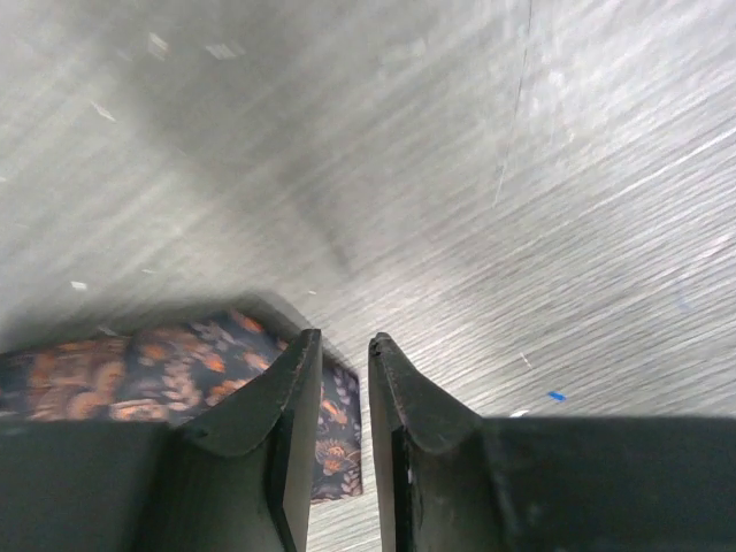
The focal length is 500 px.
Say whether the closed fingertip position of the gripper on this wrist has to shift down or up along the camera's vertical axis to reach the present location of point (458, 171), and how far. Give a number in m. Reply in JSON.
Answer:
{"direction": "up", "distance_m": 0.051}

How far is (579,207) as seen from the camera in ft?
0.51

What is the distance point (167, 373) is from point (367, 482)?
107 millimetres

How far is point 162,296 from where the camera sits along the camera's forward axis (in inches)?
6.70

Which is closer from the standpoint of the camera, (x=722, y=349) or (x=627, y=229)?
(x=627, y=229)

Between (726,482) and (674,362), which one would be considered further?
(674,362)

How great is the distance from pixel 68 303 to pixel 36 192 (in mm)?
41

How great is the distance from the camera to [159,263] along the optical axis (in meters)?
0.16

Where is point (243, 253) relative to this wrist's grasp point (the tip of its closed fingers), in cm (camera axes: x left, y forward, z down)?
(3.3, 1.3, -2.7)

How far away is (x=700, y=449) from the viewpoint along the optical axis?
33 millimetres

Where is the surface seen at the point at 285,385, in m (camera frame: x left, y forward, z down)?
(0.016, 0.097, 0.022)

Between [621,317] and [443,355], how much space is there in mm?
63

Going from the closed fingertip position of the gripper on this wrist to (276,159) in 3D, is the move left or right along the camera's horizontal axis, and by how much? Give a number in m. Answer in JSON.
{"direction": "left", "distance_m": 0.019}

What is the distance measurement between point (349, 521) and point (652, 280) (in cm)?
16.6

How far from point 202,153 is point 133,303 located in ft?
0.20

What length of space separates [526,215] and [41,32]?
147 millimetres

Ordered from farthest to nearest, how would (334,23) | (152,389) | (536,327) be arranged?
1. (536,327)
2. (152,389)
3. (334,23)

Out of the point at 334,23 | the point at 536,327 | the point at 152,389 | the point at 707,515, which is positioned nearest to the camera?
the point at 707,515

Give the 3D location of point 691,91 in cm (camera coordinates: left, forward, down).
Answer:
(-8.9, 13.9, -5.1)

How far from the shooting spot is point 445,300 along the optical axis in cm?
17.1

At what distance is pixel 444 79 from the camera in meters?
0.14

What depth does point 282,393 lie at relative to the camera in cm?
9.3

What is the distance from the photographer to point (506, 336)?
0.587ft

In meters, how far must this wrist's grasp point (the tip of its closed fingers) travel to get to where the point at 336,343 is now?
0.03

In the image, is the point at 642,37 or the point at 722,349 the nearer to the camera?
the point at 642,37

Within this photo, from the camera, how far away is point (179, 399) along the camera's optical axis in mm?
157

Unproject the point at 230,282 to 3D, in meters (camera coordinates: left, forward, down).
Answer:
(0.047, 0.168, 0.002)
